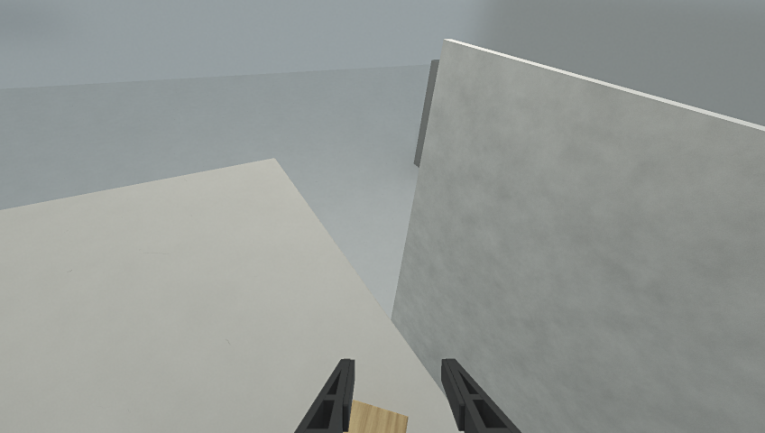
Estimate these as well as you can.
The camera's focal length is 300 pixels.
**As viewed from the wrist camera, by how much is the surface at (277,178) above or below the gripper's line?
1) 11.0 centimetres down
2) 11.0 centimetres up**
2

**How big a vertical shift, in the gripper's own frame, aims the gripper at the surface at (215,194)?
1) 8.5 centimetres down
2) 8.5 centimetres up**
2

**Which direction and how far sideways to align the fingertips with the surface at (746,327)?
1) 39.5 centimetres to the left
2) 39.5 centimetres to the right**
2

